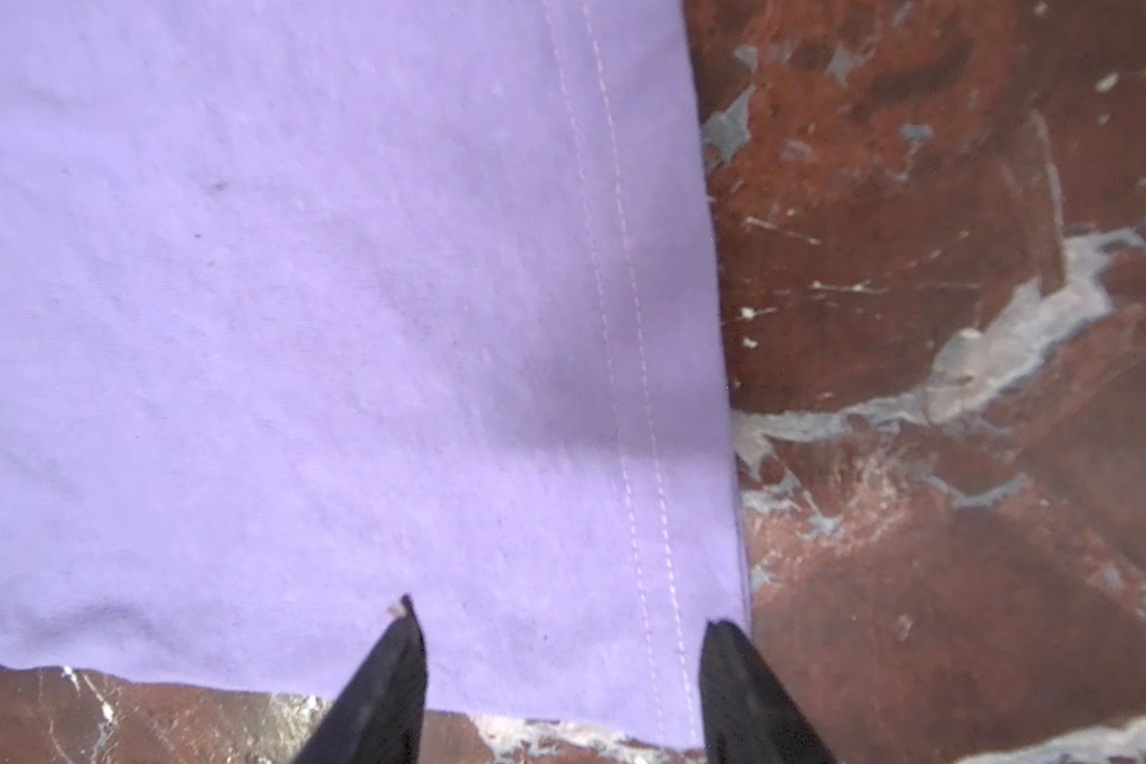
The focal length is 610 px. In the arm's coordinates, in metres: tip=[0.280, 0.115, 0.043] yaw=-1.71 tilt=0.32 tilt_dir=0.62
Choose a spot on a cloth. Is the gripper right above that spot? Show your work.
Cloth: at (215, 276)
Going straight down, the gripper lands at: (587, 515)
Gap right in the image ≈ -0.080 m
Gap up in the image ≈ 0.045 m
Image right, in the arm's axes = (cos(yaw), sin(yaw)) = (cos(-1.71), sin(-1.71)) = (-0.139, -0.990)
Image up, in the arm's axes = (-sin(yaw), cos(yaw)) = (0.990, -0.139)
Move = gap right * image right + gap up * image up = -0.080 * (-0.139, -0.990) + 0.045 * (0.990, -0.139) = (0.056, 0.073) m
Goal = tip + move = (0.280, 0.115) + (0.056, 0.073) = (0.336, 0.188) m
Distance to move = sqrt(0.056^2 + 0.073^2) = 0.092 m
Lined up (within 0.02 m)? 0.092 >= 0.02, so no
